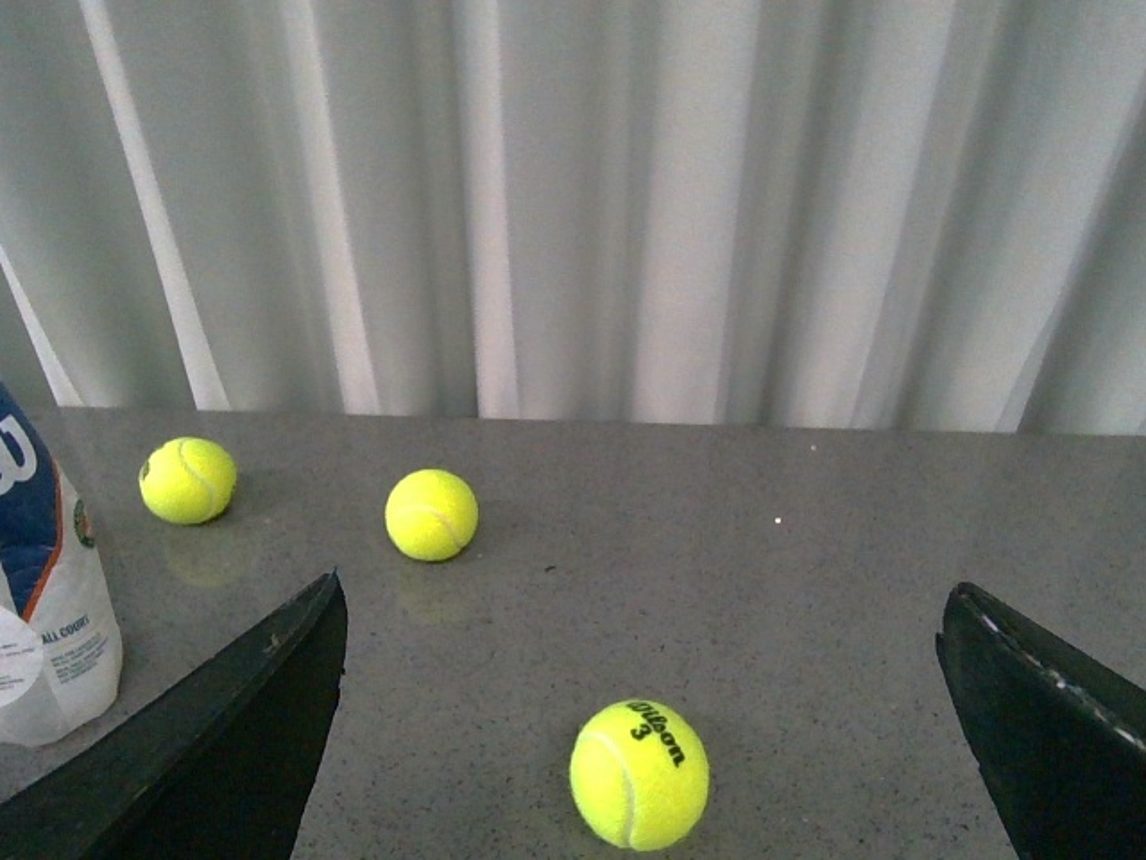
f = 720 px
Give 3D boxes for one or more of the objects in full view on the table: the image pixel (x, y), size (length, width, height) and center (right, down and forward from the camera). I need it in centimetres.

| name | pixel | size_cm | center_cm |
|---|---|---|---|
| yellow tennis ball | [640, 774] | [5.8, 5.8, 6.7] | [3.2, 17.5, 33.8] |

